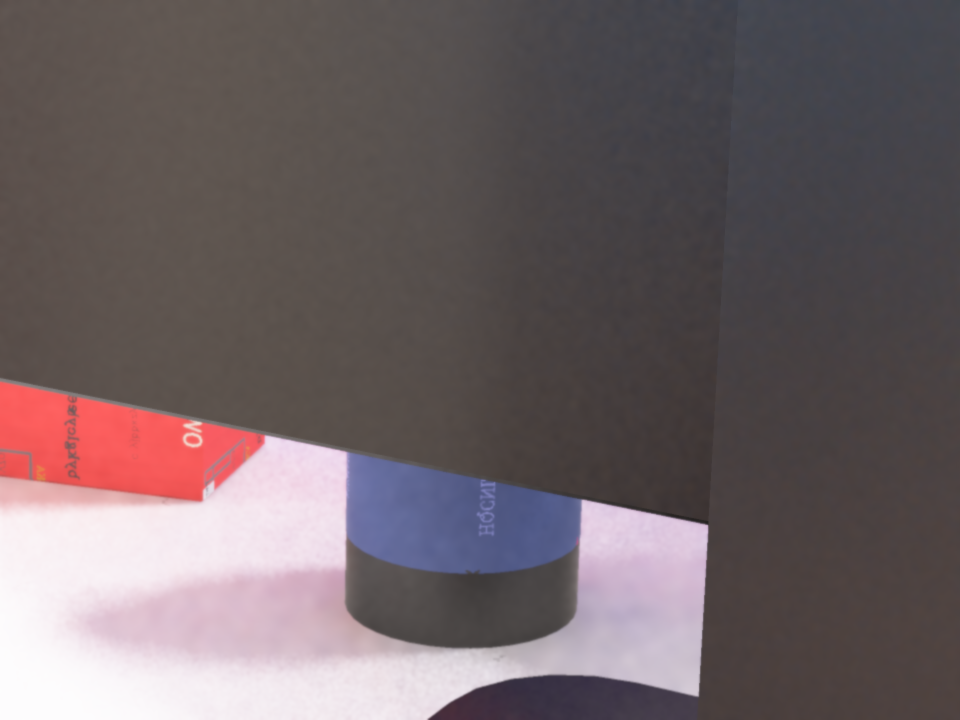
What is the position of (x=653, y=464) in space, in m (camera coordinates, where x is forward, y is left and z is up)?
(0.380, -0.023, -0.014)

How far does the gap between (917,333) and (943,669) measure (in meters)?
0.04

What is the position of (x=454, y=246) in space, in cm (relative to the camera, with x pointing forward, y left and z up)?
(38.5, 0.3, 1.5)

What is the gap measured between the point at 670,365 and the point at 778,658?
4.6 cm

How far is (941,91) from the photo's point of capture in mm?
321

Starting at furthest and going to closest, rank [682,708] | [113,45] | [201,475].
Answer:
[201,475] > [682,708] > [113,45]

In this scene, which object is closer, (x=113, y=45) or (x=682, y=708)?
(x=113, y=45)

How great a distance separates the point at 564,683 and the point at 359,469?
6.7cm

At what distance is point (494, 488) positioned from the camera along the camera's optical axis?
525 mm

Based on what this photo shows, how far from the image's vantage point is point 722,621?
0.35 metres

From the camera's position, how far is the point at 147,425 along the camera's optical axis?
1.972 feet

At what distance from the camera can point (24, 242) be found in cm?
41.9

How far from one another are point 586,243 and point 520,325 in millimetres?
16

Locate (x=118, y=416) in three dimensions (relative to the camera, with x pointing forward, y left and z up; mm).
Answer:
(602, 76, -12)

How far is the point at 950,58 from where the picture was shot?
1.047 ft

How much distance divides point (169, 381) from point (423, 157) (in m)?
0.06

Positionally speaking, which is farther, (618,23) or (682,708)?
(682,708)

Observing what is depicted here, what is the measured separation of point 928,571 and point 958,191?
4.6 centimetres

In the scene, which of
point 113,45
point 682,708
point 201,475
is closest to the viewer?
point 113,45

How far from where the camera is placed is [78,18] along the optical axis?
0.40 metres

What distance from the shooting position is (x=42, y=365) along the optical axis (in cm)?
42.3

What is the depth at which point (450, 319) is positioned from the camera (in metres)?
0.39

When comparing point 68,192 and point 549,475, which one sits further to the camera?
point 68,192
